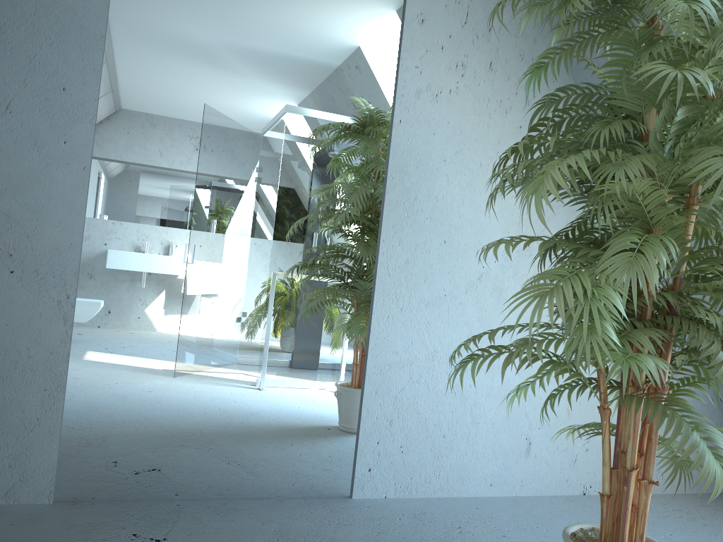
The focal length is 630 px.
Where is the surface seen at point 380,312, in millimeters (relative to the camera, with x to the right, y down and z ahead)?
(76, 168, 2540)

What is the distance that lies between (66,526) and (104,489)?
0.24m

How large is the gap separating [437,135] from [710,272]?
129 centimetres

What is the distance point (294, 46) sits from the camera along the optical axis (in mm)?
2412

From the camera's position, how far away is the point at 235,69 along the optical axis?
234 cm

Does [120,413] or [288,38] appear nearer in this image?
[120,413]

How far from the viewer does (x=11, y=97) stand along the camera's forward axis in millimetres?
2085

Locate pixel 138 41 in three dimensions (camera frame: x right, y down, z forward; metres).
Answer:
(-0.79, -0.81, 2.23)

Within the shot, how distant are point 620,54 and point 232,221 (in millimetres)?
1421

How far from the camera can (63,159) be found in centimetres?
214

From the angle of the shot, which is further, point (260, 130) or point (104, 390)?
point (260, 130)

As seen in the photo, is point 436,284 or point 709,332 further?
point 436,284

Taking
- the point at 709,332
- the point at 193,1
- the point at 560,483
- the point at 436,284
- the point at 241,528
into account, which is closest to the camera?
the point at 709,332

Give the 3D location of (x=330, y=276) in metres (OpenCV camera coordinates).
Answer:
(-0.12, 0.02, 2.48)

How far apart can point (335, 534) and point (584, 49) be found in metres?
1.76

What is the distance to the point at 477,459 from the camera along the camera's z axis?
8.89 feet

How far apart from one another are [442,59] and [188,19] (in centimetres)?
102

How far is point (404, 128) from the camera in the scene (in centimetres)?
256

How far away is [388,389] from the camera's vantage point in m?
2.56

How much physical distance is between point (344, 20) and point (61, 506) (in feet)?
6.77

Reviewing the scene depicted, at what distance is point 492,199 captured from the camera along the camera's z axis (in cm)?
181

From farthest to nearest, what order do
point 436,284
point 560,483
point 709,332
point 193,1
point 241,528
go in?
point 560,483, point 436,284, point 193,1, point 241,528, point 709,332

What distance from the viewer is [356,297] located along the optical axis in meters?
2.52
